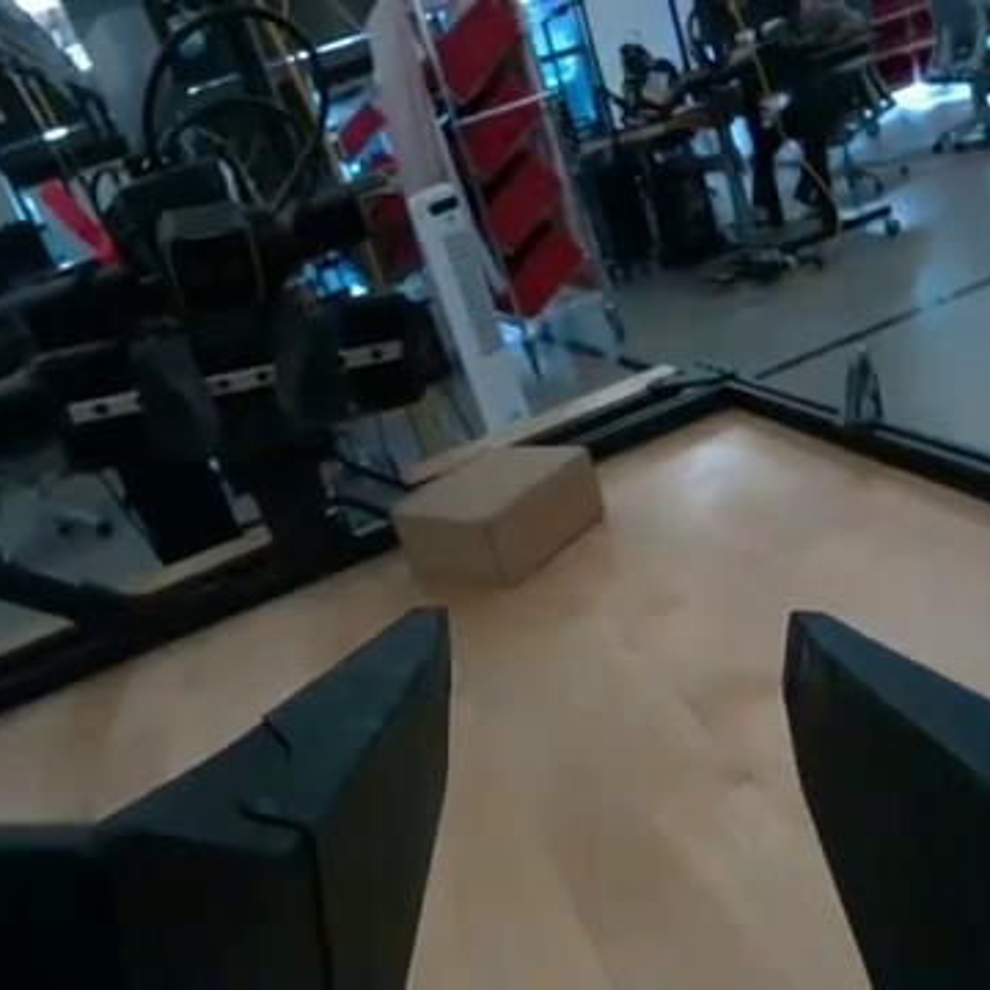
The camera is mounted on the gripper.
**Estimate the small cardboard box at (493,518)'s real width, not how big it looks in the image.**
In reality, the small cardboard box at (493,518) is 14.2 centimetres wide.

